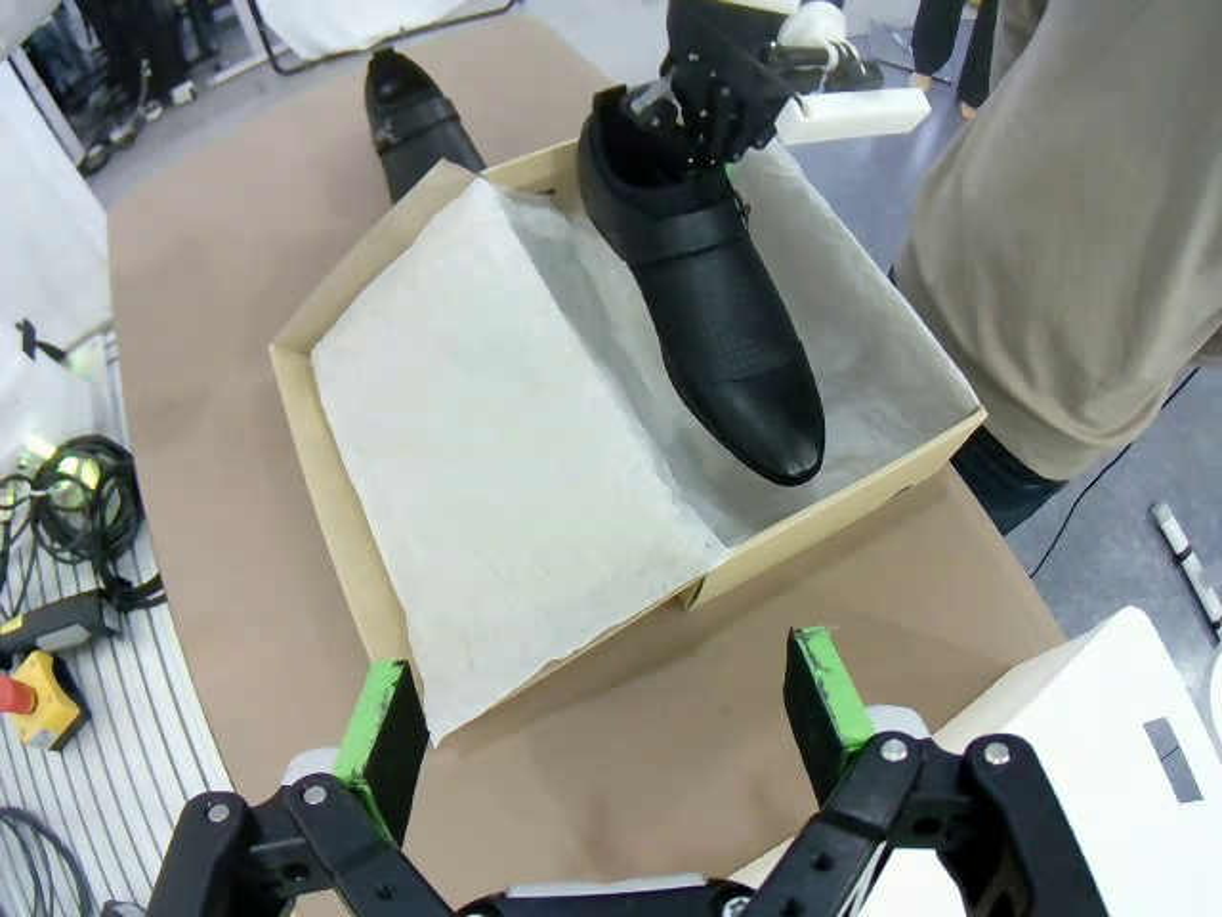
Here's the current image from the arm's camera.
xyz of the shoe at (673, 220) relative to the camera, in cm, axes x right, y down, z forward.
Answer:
(3.4, -14.1, 36.7)
